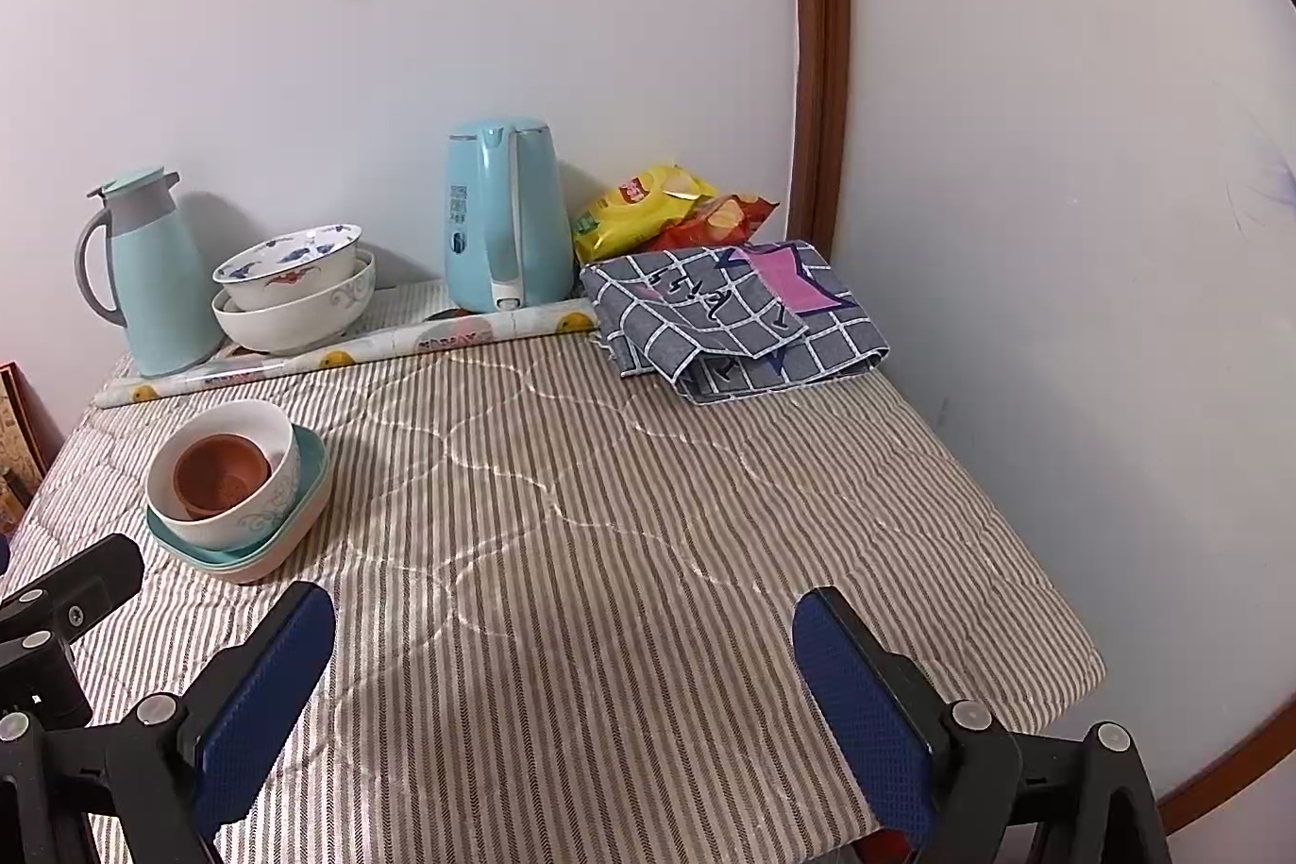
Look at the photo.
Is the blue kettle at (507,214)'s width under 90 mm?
no
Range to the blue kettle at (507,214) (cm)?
50 cm
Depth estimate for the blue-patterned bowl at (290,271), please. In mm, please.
518 mm
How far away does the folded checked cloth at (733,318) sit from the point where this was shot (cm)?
54 cm
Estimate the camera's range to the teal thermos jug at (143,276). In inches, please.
20 in
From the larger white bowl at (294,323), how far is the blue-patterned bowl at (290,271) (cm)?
5 cm
